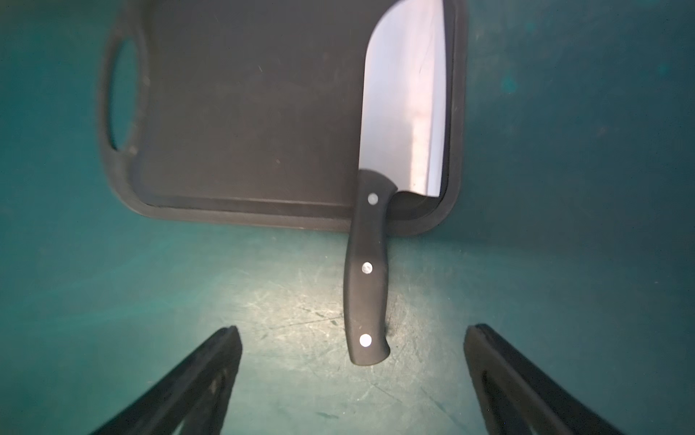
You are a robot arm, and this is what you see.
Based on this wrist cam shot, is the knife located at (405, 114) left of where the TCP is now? no
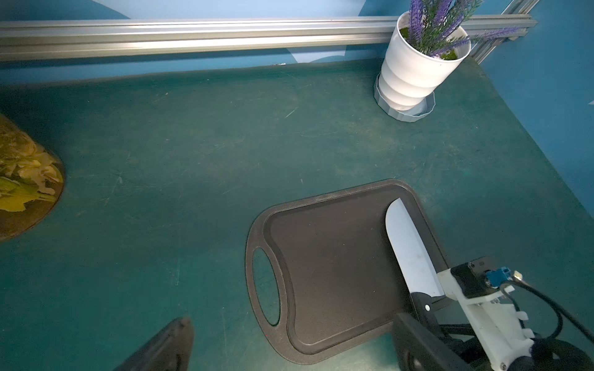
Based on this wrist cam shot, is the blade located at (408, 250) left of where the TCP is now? no
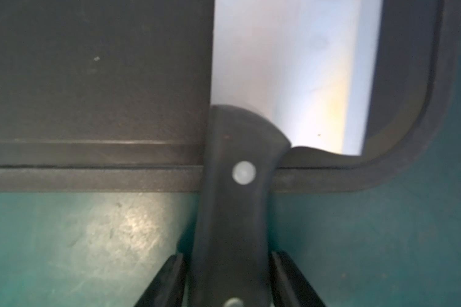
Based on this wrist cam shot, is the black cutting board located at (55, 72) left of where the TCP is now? yes
